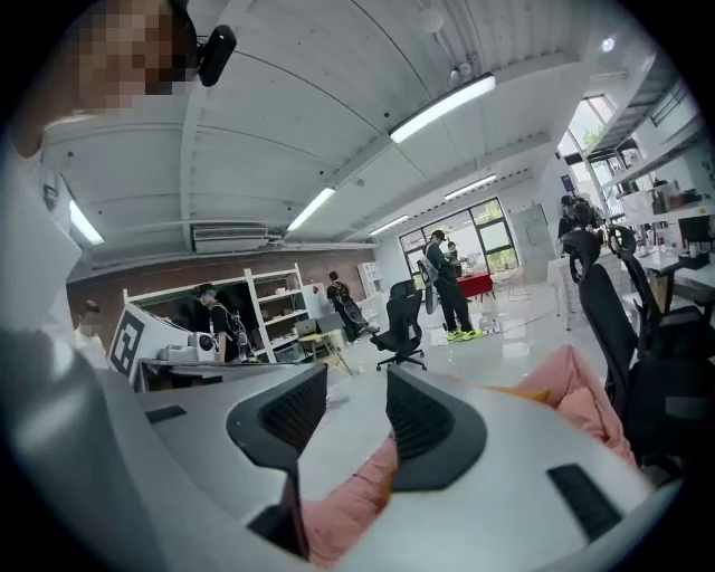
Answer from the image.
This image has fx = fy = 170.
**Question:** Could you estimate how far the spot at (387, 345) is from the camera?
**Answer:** roughly 73.5 in

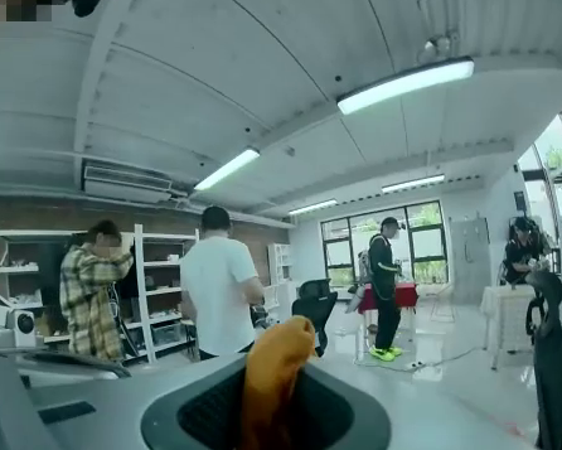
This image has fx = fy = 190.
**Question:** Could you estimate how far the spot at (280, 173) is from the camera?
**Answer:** roughly 137.6 in

